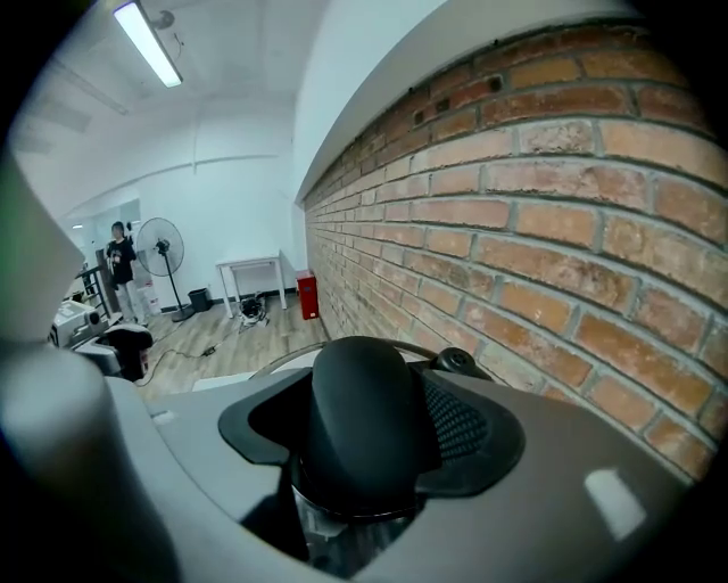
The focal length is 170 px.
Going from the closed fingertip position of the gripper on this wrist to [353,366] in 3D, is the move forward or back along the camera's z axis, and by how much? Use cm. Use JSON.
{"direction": "back", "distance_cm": 2.2}

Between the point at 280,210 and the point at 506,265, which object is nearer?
the point at 506,265

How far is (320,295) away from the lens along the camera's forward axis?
1.773 m

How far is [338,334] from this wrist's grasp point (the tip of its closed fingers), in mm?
1219

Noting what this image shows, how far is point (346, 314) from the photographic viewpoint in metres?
0.992

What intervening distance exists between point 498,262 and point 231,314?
268.1cm

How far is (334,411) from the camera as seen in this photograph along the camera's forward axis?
6.8 cm

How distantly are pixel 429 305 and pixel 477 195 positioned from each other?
0.807 feet

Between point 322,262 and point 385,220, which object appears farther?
point 322,262

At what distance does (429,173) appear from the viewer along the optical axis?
31.1 centimetres

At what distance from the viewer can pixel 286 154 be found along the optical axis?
1940mm

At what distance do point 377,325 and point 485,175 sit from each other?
0.560 meters

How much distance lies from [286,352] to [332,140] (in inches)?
64.29

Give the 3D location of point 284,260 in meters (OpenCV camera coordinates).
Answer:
(-1.225, -0.428, 2.459)

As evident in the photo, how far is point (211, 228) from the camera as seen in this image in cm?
186.0

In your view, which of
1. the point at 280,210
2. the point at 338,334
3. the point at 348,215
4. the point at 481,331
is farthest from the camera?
the point at 280,210

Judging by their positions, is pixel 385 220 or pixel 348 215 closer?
pixel 385 220

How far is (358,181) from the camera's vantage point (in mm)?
614

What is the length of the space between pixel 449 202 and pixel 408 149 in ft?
0.635

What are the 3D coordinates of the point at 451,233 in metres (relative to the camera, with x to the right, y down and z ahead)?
(0.163, -0.103, 0.297)

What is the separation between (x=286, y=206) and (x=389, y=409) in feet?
8.938

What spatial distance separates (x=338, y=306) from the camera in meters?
1.151

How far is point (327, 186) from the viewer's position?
1.019 meters

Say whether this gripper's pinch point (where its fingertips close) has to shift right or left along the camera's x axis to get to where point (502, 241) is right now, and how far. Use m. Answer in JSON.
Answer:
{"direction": "right", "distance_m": 0.213}

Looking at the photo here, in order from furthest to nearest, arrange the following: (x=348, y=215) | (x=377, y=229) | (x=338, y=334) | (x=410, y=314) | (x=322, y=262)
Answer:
1. (x=322, y=262)
2. (x=338, y=334)
3. (x=348, y=215)
4. (x=377, y=229)
5. (x=410, y=314)

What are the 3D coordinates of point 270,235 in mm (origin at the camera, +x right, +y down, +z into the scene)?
(-1386, -775, 2254)

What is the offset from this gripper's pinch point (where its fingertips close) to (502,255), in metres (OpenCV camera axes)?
(0.215, -0.102, 0.110)
